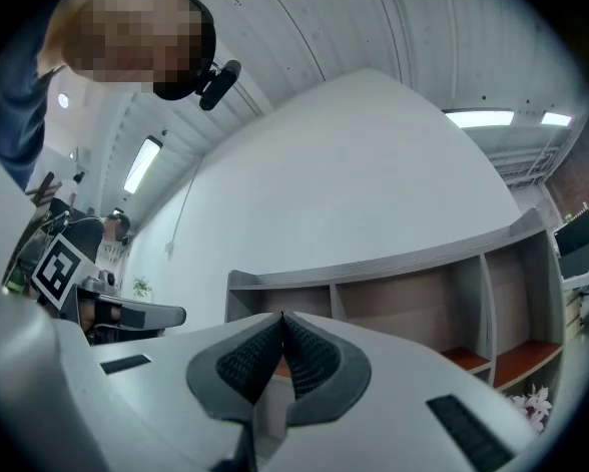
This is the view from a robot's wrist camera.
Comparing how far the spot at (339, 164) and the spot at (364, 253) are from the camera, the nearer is the spot at (364, 253).
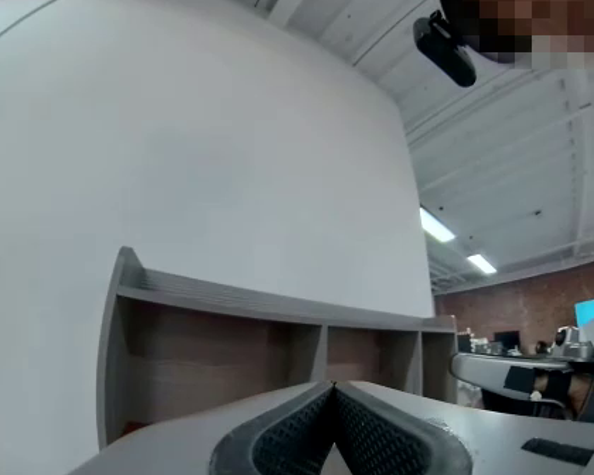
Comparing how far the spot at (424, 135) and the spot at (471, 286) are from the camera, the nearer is the spot at (424, 135).
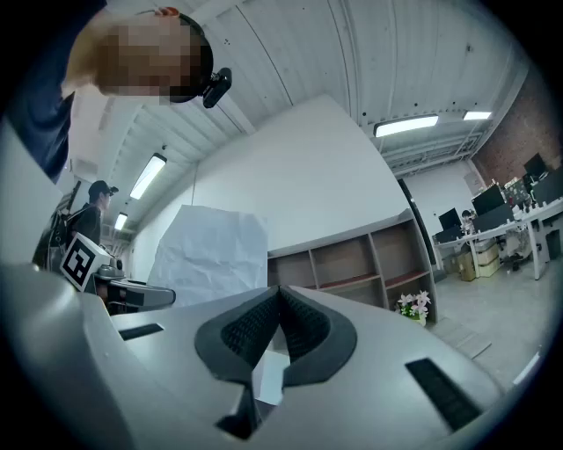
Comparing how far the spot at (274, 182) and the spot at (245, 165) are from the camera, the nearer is the spot at (274, 182).
